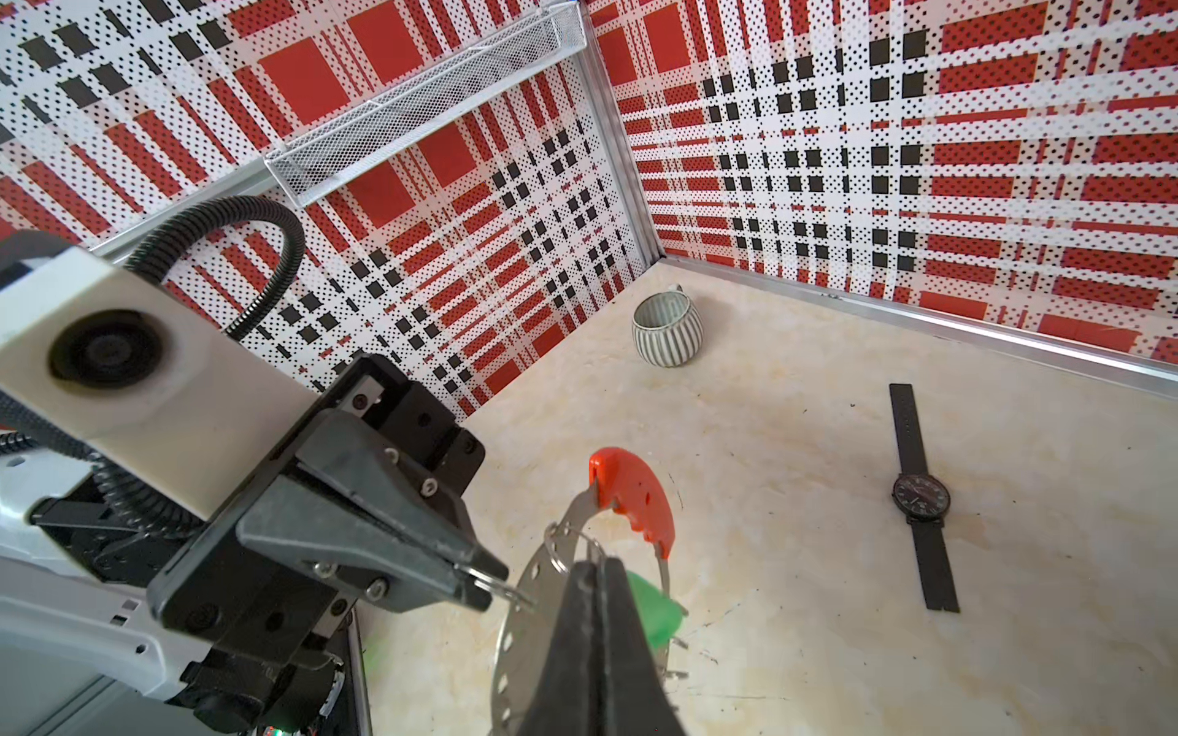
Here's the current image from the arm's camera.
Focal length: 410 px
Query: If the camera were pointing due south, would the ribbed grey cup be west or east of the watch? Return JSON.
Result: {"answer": "east"}
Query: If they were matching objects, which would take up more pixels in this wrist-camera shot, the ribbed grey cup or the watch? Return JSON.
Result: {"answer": "the watch"}
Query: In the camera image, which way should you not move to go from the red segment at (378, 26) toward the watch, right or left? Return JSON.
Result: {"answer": "left"}
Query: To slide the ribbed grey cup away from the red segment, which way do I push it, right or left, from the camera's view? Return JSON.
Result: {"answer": "right"}
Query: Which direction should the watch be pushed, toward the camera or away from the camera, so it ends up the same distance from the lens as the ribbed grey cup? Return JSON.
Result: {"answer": "away from the camera"}
